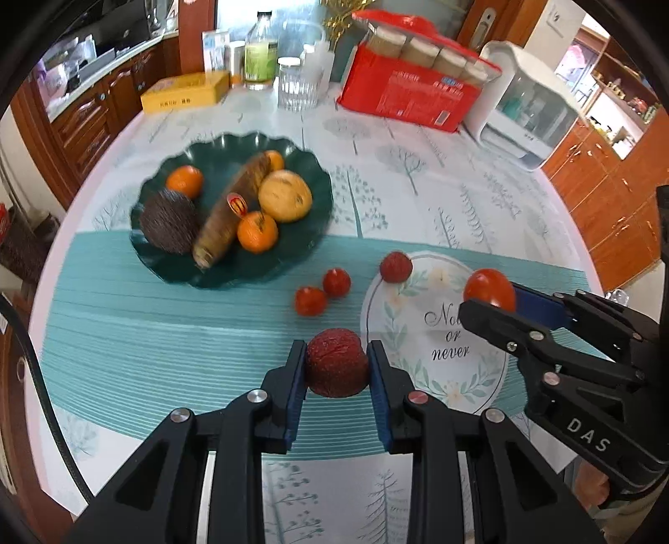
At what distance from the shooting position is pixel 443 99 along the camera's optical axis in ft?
1.267

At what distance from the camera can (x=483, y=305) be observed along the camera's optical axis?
114 mm

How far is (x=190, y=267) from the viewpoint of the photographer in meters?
0.221

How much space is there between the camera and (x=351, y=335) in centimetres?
11.2

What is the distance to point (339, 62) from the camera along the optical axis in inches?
18.25

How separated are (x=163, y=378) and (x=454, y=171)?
0.524 metres

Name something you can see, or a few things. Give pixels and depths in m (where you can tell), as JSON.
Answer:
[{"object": "bottle", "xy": [260, 57]}, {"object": "dark red bayberry", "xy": [337, 362], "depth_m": 0.101}, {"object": "glass", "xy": [295, 86]}, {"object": "yellow box", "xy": [184, 92], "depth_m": 0.336}, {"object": "white appliance", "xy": [527, 109]}, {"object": "dark green plate", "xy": [301, 247], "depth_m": 0.245}]

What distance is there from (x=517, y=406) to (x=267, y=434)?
1.057 feet

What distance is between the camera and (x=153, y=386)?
181 millimetres

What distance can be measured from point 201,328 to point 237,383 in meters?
0.061

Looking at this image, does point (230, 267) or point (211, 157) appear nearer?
point (230, 267)

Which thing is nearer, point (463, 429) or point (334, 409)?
point (463, 429)

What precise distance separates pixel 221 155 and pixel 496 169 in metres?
0.558

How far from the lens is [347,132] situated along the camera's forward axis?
0.389 metres

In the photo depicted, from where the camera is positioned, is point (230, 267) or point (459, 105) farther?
point (459, 105)

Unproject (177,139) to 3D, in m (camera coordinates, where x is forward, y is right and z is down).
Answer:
(0.321, -0.259, -0.240)

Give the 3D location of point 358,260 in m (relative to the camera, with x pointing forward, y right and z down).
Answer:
(0.278, 0.028, -0.025)

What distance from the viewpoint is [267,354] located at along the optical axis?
0.218 metres
